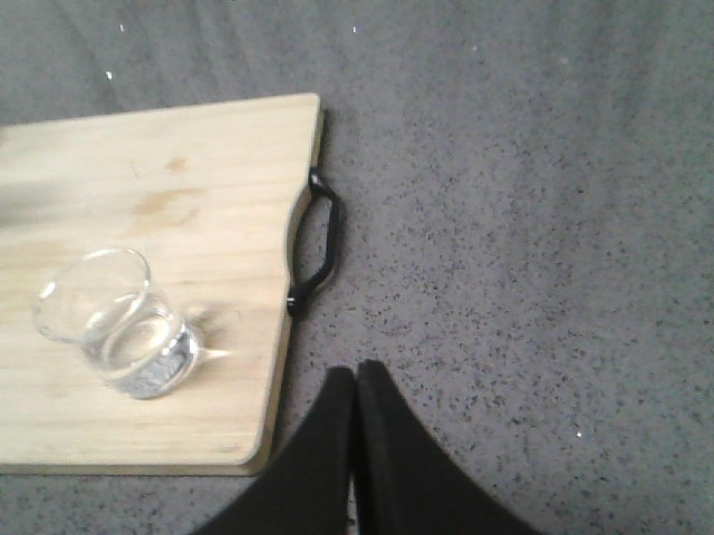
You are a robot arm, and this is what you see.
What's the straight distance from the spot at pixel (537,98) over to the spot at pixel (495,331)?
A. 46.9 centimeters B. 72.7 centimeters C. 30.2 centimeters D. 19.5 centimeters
D
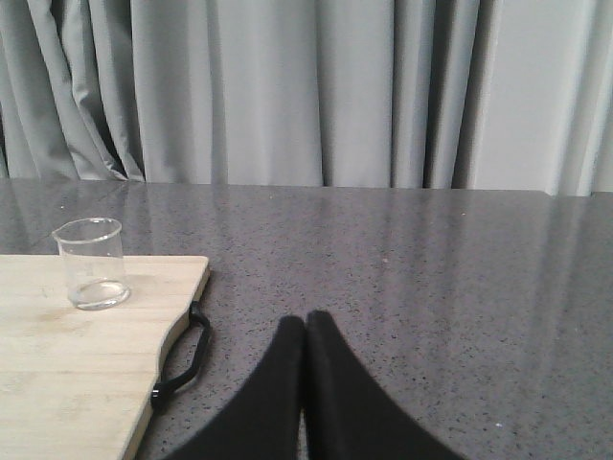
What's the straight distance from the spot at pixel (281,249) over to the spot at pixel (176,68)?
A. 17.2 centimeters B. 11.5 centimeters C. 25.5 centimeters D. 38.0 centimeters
D
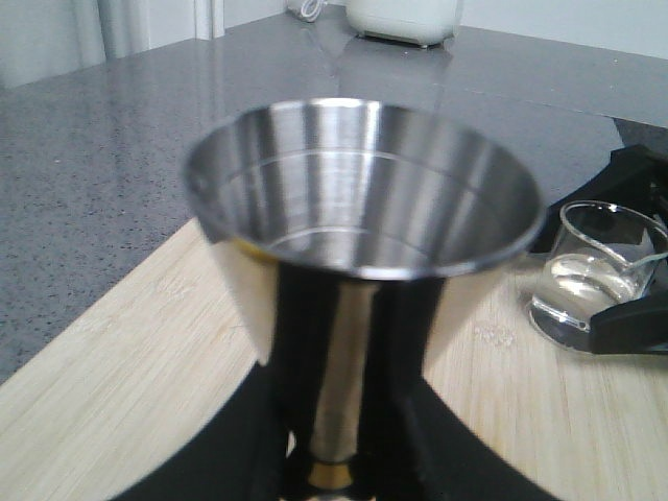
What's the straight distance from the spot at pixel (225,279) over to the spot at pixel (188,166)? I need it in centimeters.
1.5 centimeters
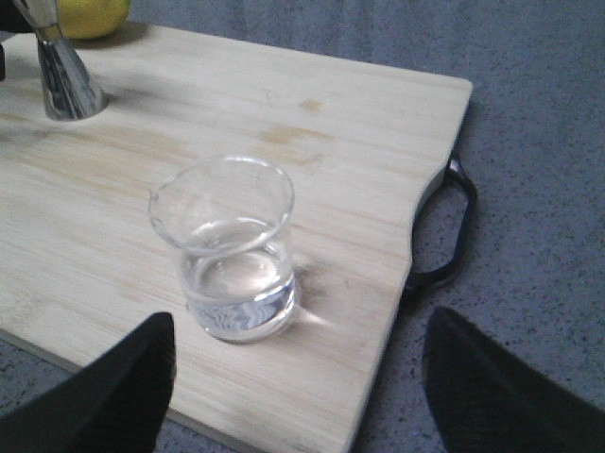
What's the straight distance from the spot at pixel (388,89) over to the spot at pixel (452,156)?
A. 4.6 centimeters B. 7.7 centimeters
B
